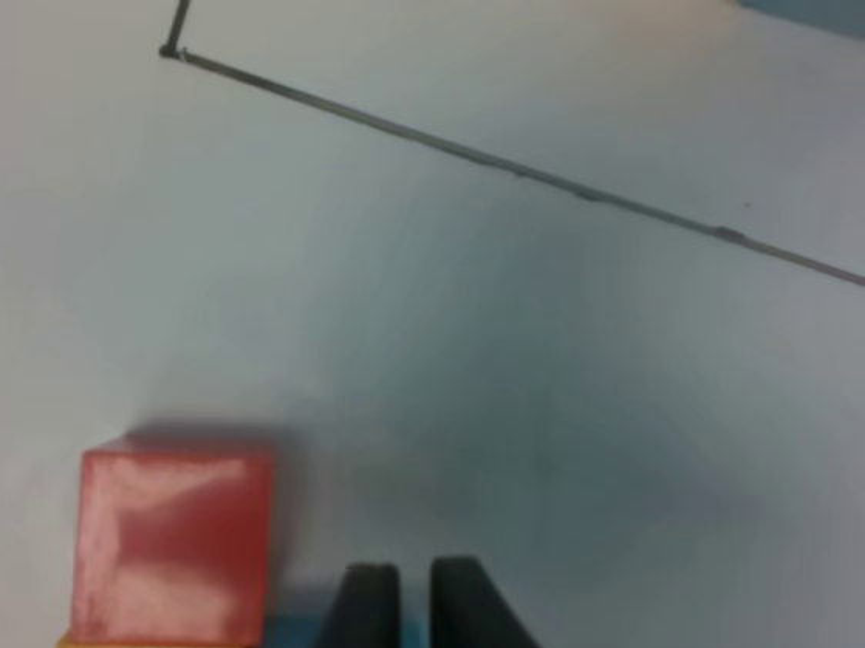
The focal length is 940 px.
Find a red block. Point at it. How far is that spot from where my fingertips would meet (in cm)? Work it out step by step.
Where the fingertips would meet: at (392, 607), depth ≈ 12.0 cm
Red block: at (175, 518), depth ≈ 19.8 cm
Ahead = object depth - fingertip depth = 19.8 - 12.0 = 7.8 cm
Right of the fingertips ≈ -4.4 cm
Down from the fingertips ≈ 0.1 cm
Distance = √(ahead² + right² + down²) = √(7.8² + (-4.4)² + 0.1²) = 9.0 cm
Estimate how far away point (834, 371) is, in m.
0.245
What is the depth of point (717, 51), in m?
0.237
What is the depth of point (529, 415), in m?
0.240
